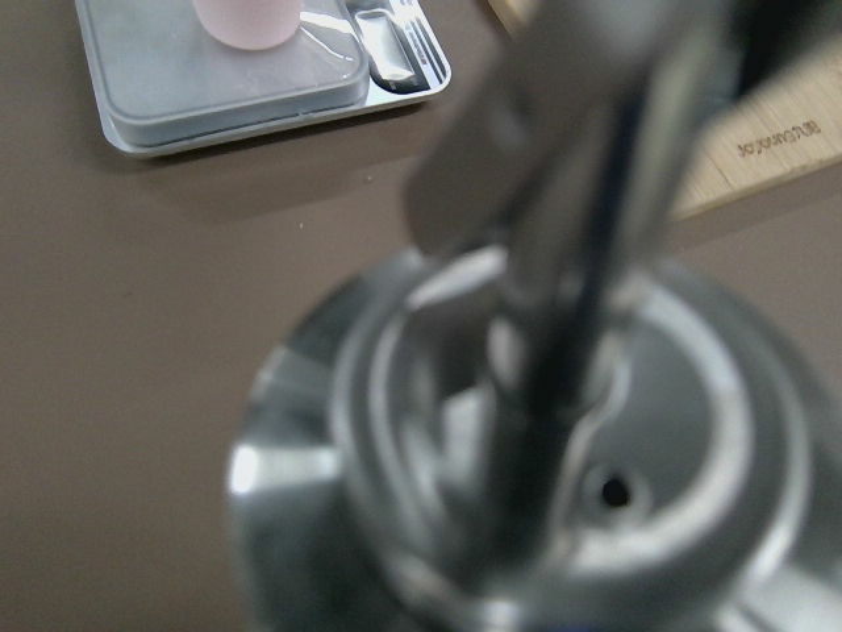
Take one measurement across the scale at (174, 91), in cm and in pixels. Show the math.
True size: about 20.1 cm
Opposite edges: (92, 78), (449, 78)
Size in the image = 449 - 92 = 357 px
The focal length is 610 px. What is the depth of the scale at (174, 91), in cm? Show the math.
Distance from the camera = focal length * true size / size in the image = 610 * 20.1 / 357 = 34.3 cm
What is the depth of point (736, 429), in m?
0.15
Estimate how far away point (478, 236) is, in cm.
11.4
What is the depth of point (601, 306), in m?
0.12
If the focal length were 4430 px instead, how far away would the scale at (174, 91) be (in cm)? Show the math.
Distance from the camera = focal length * true size / size in the image = 4430 * 20.1 / 357 = 249.4 cm
